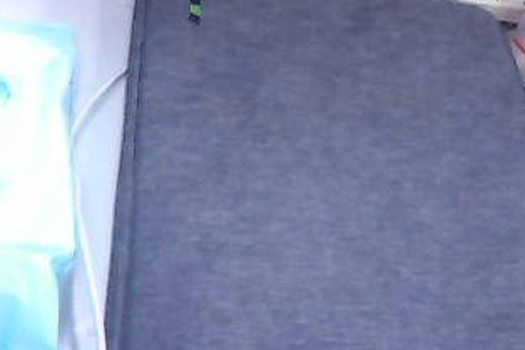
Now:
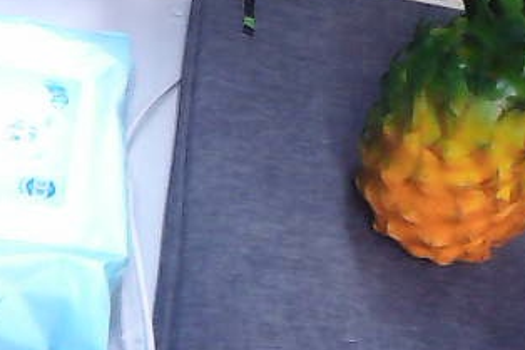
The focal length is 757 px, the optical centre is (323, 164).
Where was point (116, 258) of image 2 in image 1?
[63, 252]
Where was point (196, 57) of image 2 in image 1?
[142, 47]
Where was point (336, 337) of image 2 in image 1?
[289, 320]
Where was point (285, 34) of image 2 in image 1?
[232, 21]
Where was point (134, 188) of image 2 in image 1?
[83, 181]
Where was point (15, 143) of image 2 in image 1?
out of view
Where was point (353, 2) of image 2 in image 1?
out of view
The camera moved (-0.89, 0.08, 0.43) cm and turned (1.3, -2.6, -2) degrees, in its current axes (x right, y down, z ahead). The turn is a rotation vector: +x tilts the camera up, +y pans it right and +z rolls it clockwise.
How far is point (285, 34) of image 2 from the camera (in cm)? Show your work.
Same point in image 1: (232, 21)
Lens distortion: small
With the camera's turn undone = (232, 21) rotated by (-1.3, 2.6, 2) degrees = (272, 37)
Shift in x = 272 - 285 = -13 px
Pixels from centre = 272 - 323 = -51 px
Depth = (focal length * move right - pixels from centre * move ahead) / shift = (757 * (-0.89) - (-51) * 0.43) / (-13) = (-673.73 - (-21.93)) / (-13) = -651.8 / (-13) = 50.1 cm
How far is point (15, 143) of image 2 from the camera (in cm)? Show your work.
Same point in image 1: out of view, so can't triangulate
Depth ~ 35.0 cm
